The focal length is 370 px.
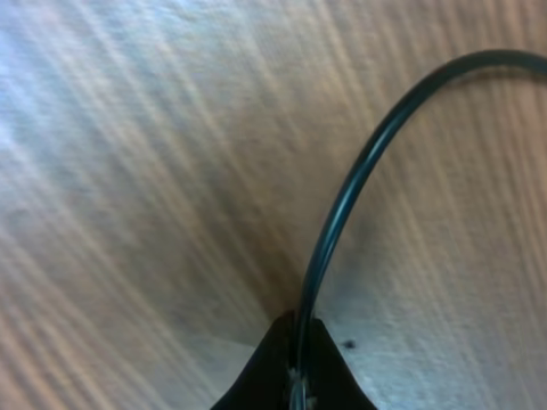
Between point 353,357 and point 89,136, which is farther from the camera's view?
point 353,357

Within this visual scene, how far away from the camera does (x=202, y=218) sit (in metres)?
0.087

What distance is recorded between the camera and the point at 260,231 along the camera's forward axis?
0.292ft

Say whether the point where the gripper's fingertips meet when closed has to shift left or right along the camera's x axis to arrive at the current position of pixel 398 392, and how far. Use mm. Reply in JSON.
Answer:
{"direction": "right", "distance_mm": 30}

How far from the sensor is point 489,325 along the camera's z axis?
0.103m

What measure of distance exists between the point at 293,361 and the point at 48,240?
0.205 feet

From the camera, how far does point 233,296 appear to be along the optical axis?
9.3cm

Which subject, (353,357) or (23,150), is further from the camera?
(353,357)

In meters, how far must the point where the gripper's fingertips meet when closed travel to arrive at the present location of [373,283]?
0.024

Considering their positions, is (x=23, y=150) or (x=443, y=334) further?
(x=443, y=334)

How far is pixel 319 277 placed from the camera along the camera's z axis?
90mm

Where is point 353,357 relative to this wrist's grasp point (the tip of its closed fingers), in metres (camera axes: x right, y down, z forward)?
(0.016, 0.008, 0.006)

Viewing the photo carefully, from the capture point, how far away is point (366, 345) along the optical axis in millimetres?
101

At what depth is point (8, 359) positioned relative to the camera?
3.66 inches

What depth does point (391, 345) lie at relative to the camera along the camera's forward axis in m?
0.101

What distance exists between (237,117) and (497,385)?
0.367ft

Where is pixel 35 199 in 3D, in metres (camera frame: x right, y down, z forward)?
(-0.051, -0.001, 0.083)

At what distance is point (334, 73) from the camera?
0.264 ft

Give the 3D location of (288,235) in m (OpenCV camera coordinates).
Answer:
(0.004, 0.007, 0.090)

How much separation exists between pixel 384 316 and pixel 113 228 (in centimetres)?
7.2

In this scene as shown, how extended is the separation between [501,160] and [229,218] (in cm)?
7.0

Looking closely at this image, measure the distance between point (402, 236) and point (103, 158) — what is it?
0.073 m

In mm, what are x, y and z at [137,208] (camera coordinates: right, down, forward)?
(-30, 1, 85)

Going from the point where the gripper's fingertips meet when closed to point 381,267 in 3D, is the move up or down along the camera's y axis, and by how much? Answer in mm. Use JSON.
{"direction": "up", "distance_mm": 18}

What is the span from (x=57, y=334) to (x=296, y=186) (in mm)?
68
